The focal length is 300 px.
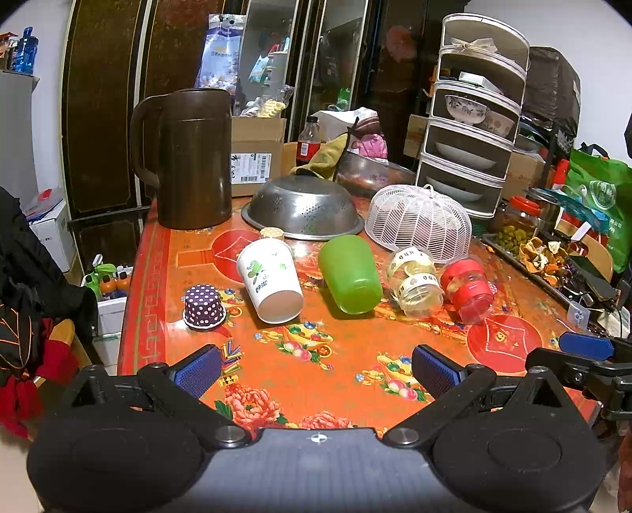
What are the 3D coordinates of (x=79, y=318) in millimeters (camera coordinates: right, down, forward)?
(-739, 123, 698)

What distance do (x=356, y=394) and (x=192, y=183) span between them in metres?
0.419

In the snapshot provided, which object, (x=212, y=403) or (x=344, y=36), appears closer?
(x=212, y=403)

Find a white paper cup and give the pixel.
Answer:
[269,285]

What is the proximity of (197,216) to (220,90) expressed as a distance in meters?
0.231

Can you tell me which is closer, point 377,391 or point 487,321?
point 377,391

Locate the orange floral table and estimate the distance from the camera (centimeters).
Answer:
(316, 367), 27.4 centimeters

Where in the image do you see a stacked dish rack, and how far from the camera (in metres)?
(474, 118), 0.502 metres

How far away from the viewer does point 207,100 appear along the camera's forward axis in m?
0.397

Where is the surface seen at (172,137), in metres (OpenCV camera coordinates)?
(-0.239, -0.237, 0.406)

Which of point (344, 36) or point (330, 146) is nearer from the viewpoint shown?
point (330, 146)

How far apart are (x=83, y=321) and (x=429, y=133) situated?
113.7 cm

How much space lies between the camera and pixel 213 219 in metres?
0.505

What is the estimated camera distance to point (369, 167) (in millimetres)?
718

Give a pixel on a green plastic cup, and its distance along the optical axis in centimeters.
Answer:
[350,273], 32.2 centimeters

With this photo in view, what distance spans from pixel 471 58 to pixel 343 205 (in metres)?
0.457

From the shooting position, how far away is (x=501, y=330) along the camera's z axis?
35.4 cm

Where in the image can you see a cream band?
[415, 282]

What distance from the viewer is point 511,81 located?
0.437 metres

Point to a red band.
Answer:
(466, 289)

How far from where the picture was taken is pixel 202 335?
28.7 centimetres

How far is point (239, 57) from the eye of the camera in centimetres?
79.1

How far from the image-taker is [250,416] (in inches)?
8.65
